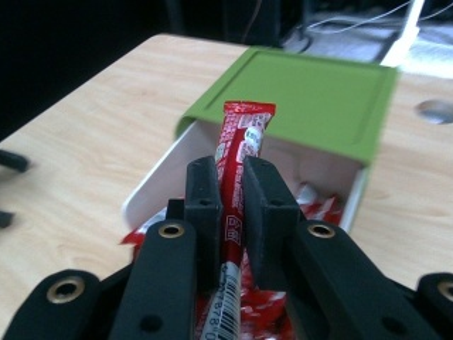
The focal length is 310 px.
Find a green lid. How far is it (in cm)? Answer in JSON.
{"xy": [330, 94], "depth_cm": 24.3}
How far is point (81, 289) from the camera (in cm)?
5.6
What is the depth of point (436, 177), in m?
0.322
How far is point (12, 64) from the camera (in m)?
1.013
